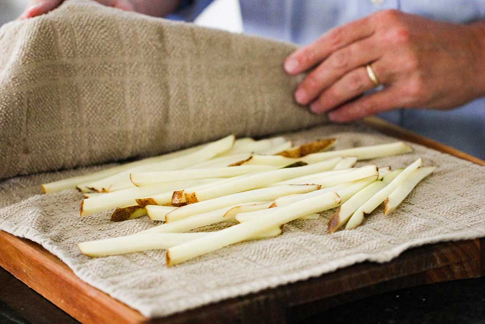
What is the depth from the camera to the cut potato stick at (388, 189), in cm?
90.4
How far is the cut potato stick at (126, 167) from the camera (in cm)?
96.6
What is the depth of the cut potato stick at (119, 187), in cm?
93.4
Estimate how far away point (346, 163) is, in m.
0.97
